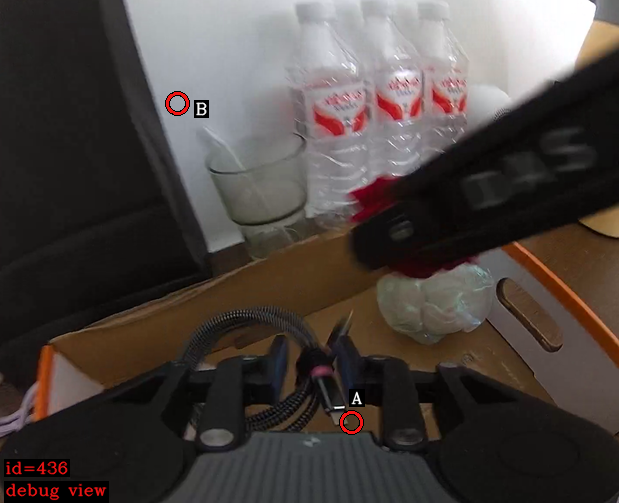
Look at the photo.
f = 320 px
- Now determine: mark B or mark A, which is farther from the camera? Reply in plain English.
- It's mark B.
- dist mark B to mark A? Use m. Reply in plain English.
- About 0.286 m, straight-line.
